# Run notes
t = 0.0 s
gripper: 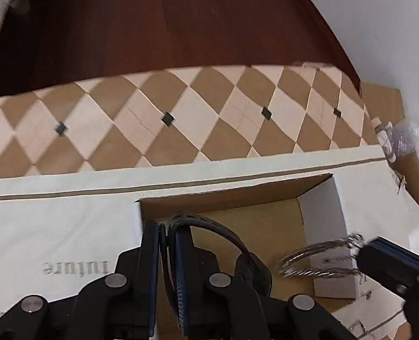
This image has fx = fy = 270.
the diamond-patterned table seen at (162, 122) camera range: 291 millimetres
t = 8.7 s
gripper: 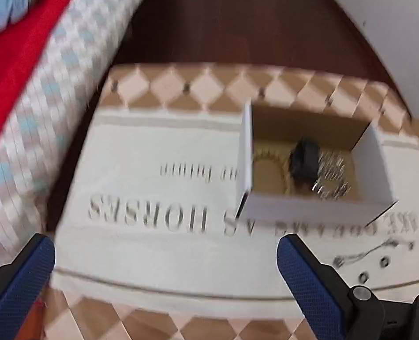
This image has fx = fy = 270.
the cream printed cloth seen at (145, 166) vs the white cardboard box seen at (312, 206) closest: the white cardboard box
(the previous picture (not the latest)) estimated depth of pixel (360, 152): 340 millimetres
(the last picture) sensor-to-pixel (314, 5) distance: 1608 millimetres
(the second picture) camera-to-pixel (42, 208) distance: 352 millimetres
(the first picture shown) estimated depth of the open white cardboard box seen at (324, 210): 249 millimetres
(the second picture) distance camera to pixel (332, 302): 71 millimetres
